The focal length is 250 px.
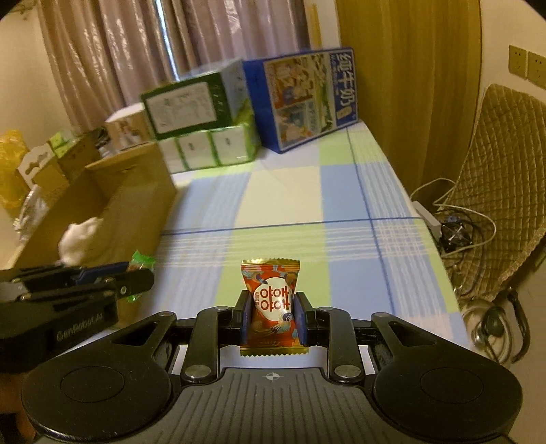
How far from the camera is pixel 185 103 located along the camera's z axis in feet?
1.562

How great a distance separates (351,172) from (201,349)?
48.1 cm

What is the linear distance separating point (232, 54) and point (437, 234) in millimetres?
1372

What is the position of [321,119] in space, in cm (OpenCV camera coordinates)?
(12.3, -29.0, 58.1)

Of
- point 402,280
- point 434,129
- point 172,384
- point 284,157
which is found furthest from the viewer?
point 434,129

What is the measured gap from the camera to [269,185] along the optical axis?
49.4 centimetres

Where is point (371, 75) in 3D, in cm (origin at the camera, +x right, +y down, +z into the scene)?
(28.6, -46.1, 58.9)

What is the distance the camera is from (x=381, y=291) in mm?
293

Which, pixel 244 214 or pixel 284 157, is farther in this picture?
pixel 284 157

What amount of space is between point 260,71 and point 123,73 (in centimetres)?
141.0

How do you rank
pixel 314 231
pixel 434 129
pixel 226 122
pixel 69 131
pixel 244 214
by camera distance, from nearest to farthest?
pixel 314 231
pixel 244 214
pixel 226 122
pixel 434 129
pixel 69 131

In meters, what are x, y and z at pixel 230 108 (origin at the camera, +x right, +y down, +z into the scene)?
(-0.088, -0.272, 0.489)

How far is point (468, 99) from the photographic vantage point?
0.580 metres

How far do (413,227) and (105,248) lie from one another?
0.441m

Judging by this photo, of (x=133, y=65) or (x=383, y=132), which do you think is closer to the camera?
(x=383, y=132)

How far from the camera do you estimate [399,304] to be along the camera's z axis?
274 millimetres

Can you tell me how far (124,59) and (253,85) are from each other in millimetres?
1367

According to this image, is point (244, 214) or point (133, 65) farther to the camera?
point (133, 65)

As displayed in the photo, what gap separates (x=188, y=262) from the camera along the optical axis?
383 millimetres

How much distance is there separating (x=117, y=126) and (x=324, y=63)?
0.547 m

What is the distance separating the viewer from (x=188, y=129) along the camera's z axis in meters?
0.523

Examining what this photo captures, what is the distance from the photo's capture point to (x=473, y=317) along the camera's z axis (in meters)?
0.356

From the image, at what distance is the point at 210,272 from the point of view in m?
0.364
